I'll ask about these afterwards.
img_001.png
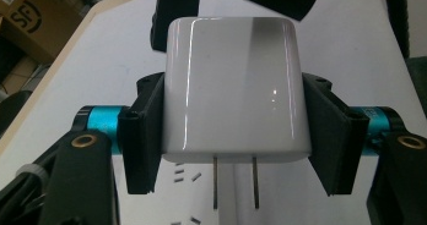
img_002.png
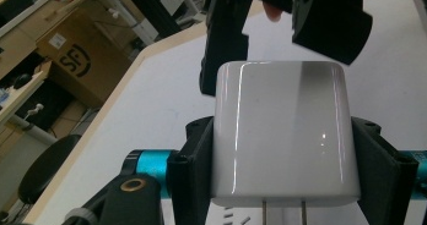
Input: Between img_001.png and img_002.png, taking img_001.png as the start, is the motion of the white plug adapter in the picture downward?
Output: yes
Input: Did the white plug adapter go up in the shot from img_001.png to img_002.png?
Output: no
